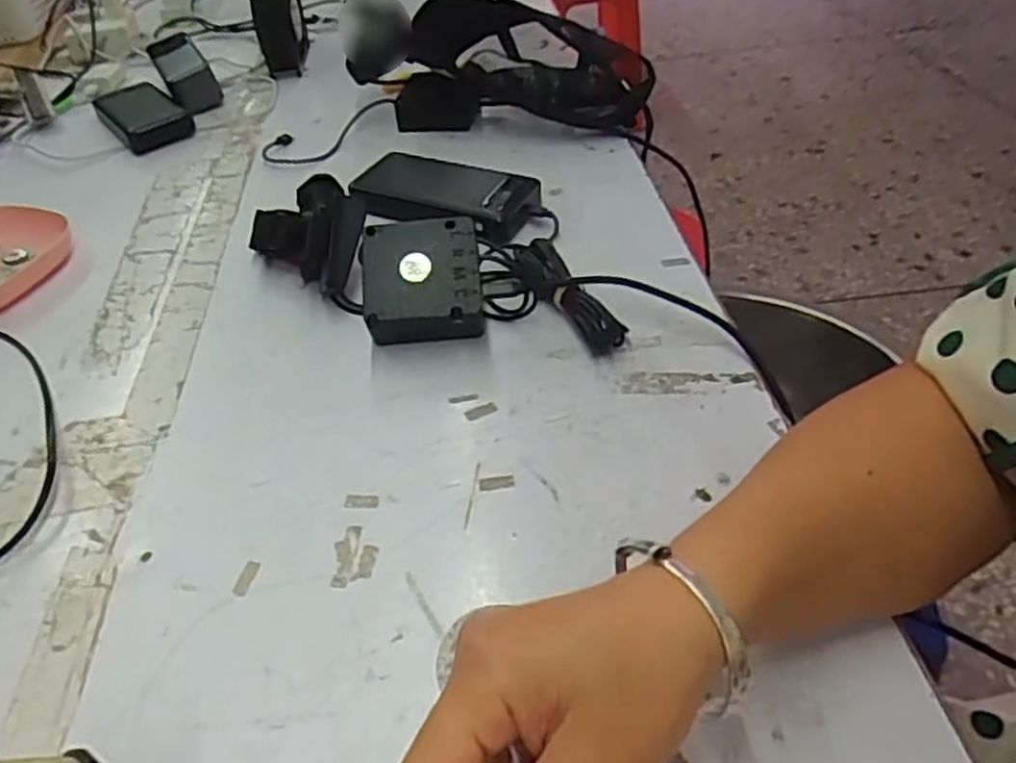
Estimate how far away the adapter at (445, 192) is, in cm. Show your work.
Edges: (356, 177), (540, 214)
Physical size ~ 16.0 cm
Size in pixels = sqrt((540 - 356)**2 + (214 - 177)**2) = 188 px
Focal length ~ 740 px
Distance from the camera = focal length * physical size / size in pixels = 740 * 16.0 / 188 = 63.0 cm
